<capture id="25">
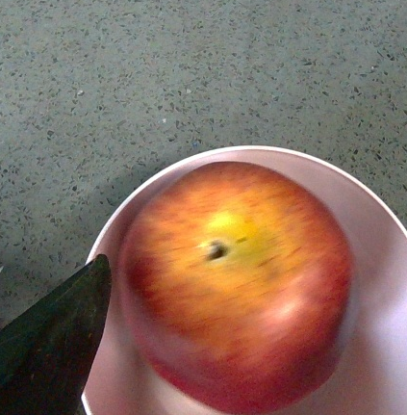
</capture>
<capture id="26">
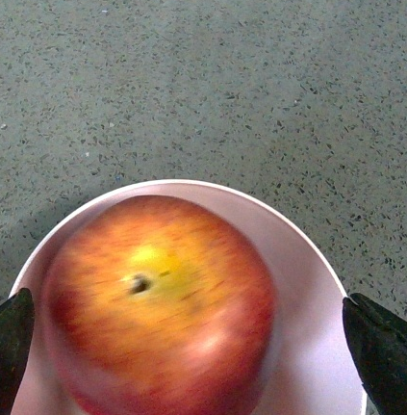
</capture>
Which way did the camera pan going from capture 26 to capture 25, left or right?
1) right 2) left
2
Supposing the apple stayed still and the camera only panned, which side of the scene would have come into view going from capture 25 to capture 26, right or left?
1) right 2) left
1
